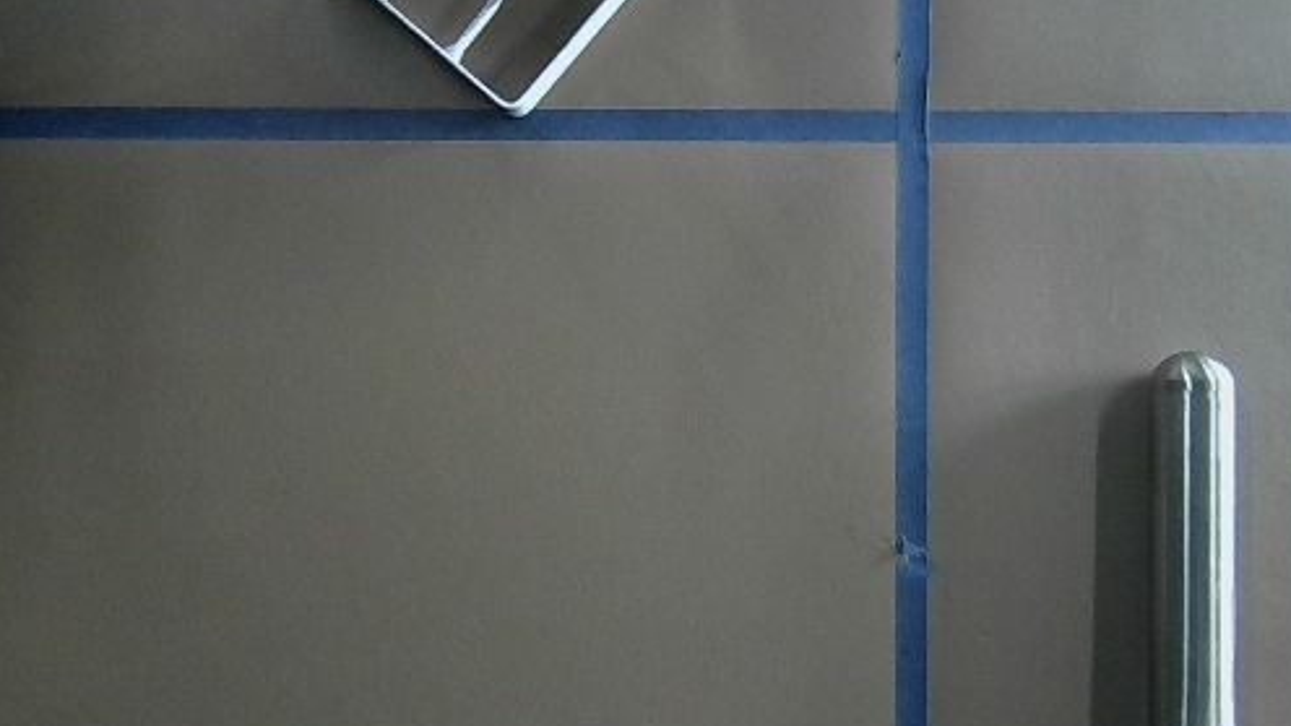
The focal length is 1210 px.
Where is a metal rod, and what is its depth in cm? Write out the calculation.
Pixel: (1193, 662)
Edges: (1153, 663), (1233, 664)
Size in the image = √((1233 − 1153)² + (664 − 663)²) = 80 px
Physical size ≈ 2.4 cm
Depth = focal length × physical size ÷ size in the image = 1210 × 2.4 ÷ 80 = 36.3 cm
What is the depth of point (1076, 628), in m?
0.378
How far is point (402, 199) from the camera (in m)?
0.377
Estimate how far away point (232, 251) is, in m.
0.376
